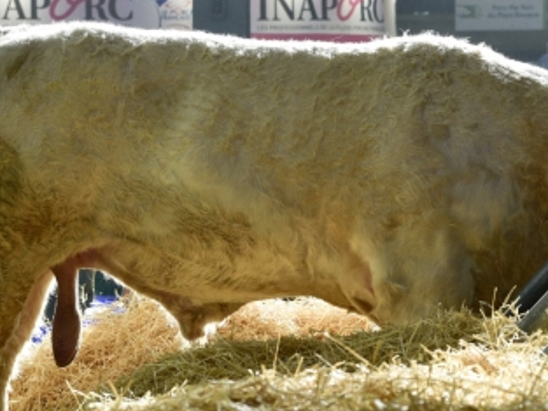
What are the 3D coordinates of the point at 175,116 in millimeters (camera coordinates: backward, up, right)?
(-4639, 302, -332)

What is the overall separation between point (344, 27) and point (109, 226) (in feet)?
78.5

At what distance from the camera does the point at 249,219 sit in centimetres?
458

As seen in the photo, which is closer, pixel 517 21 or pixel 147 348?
pixel 147 348

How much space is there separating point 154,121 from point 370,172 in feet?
2.50

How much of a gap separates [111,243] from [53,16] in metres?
24.5

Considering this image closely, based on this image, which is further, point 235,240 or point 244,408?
point 235,240

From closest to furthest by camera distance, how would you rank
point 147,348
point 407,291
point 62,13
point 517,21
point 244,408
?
point 244,408, point 407,291, point 147,348, point 62,13, point 517,21

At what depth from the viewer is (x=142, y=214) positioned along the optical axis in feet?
15.3

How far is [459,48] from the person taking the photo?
4692 millimetres

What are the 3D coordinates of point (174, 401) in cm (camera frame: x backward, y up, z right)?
(-233, -34, -17)

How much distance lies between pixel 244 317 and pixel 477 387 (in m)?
3.32

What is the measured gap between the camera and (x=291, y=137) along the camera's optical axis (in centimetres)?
455

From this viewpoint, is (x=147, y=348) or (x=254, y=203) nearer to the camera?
(x=254, y=203)

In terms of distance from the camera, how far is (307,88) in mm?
4624

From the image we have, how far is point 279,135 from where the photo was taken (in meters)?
4.56

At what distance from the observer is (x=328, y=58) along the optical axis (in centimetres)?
472

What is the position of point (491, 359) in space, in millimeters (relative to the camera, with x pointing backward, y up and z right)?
(-2769, -313, 440)

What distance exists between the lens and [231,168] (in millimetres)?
4549

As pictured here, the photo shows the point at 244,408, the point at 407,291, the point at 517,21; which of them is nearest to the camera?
the point at 244,408

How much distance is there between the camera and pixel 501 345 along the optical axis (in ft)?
10.2

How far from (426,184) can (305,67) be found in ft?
2.10

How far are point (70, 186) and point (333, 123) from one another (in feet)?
3.00
